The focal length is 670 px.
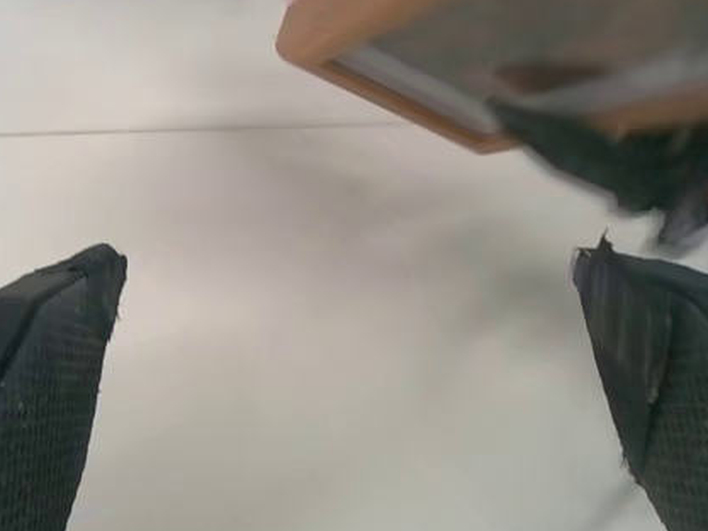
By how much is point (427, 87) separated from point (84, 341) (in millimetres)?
200

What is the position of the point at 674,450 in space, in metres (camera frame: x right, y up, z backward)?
(0.036, -0.021, -0.081)

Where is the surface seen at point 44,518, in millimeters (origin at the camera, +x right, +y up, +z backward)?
(-34, -28, -72)

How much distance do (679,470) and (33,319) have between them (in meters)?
0.073

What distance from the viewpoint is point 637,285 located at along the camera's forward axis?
0.088m

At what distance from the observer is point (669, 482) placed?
0.082 m

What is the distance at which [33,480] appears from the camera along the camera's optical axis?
0.226ft

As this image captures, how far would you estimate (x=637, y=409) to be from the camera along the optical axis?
0.089 meters

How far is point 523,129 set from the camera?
0.248 metres

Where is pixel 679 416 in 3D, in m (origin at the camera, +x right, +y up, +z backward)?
(0.036, -0.017, -0.080)

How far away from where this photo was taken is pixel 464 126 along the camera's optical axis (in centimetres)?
30.1

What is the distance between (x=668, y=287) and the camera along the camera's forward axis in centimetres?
8.2

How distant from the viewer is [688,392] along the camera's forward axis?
0.078 meters

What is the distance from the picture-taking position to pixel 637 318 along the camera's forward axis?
0.088m
